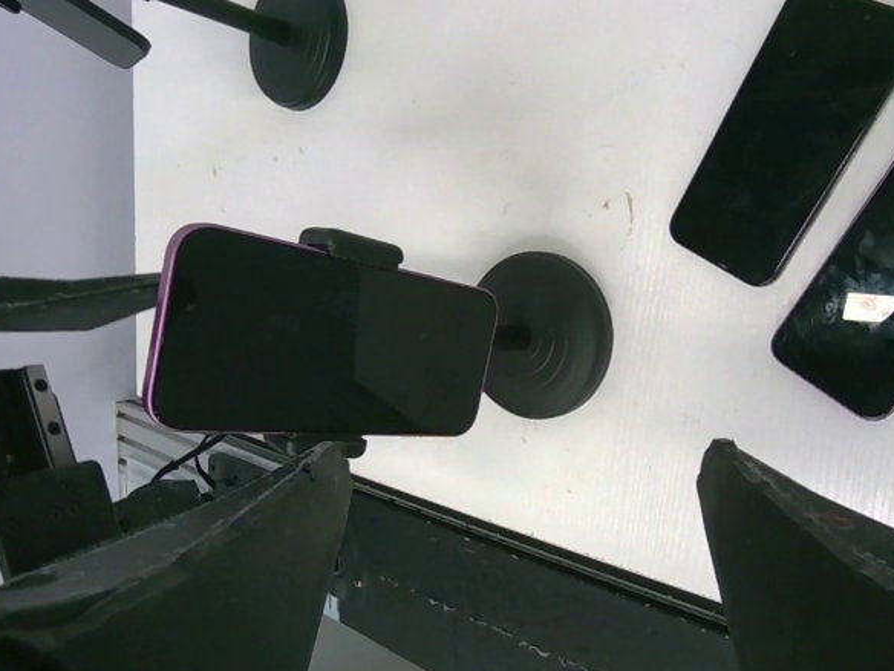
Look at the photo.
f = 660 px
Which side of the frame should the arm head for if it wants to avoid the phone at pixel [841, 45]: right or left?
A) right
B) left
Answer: B)
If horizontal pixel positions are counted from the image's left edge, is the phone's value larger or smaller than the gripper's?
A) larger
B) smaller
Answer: A)
